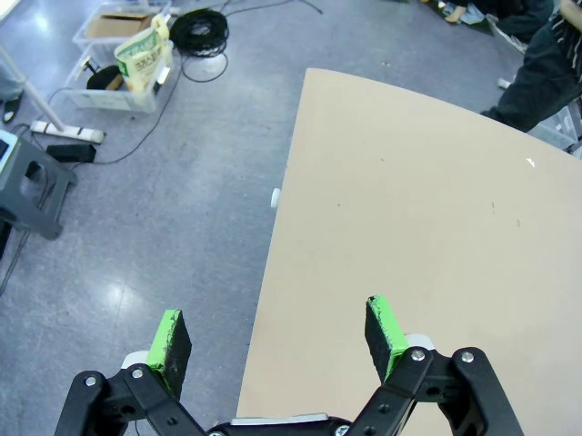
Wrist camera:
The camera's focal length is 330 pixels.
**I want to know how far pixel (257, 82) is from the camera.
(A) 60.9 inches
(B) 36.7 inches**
A

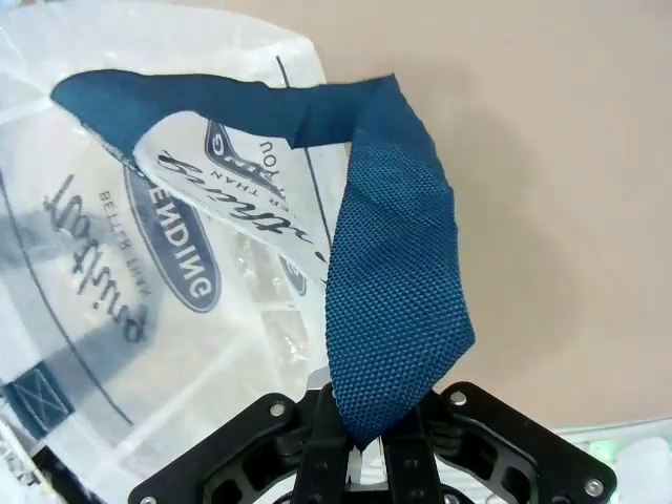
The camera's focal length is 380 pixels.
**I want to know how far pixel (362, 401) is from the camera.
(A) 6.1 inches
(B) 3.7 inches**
B

